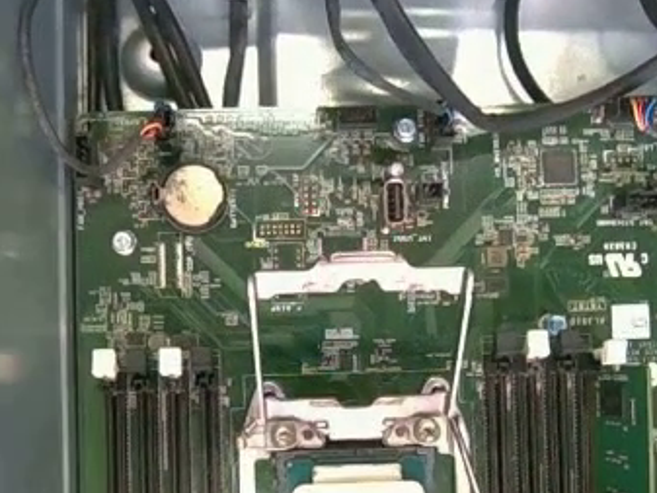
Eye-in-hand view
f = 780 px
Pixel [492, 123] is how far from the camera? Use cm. 25.1 centimeters
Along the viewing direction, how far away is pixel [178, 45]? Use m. 0.276 meters
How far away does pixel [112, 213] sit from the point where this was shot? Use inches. 10.2 inches
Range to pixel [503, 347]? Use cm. 23.9 centimeters
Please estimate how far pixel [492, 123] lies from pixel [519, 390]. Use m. 0.086 meters
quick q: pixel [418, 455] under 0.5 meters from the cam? yes
